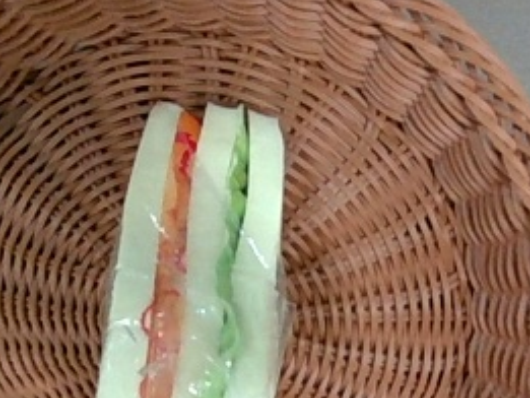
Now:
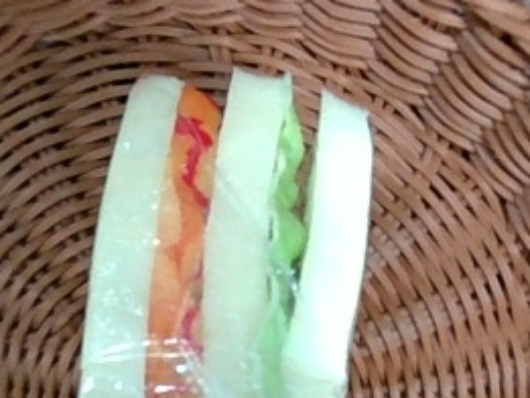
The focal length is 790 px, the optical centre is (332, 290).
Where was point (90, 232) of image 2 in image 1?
[117, 191]
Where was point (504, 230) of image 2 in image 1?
[431, 182]
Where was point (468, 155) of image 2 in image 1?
[400, 125]
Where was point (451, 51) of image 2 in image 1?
[375, 51]
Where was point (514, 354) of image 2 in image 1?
[441, 278]
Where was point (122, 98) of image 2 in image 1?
[138, 87]
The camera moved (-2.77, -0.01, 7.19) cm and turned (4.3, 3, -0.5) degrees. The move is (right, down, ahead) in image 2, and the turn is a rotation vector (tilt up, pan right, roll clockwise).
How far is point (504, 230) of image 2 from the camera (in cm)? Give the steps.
In image 1: (431, 182)
Lens distortion: small
Without the rotation = (431, 182) rotated by (-4.3, -3, 0.5) degrees = (389, 243)
Disparity in x = 389 - 504 = -115 px
Pixels from centre = 389 - 332 = 57 px
Depth = (focal length × move right - pixels from centre × move ahead) / disparity = (790 × (-2.77) - 57 × 7.19) / (-115) = (-2188.3 - 409.83) / (-115) = -2598.13 / (-115) = 22.6 cm
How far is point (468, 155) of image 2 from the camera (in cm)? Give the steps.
In image 1: (400, 125)
Lens distortion: small
Without the rotation = (400, 125) rotated by (-4.3, -3, 0.5) degrees = (359, 187)
Disparity in x = 359 - 468 = -109 px
Pixels from centre = 359 - 332 = 27 px
Depth = (focal length × move right - pixels from centre × move ahead) / disparity = (790 × (-2.77) - 27 × 7.19) / (-109) = (-2188.3 - 194.13) / (-109) = -2382.43 / (-109) = 21.9 cm
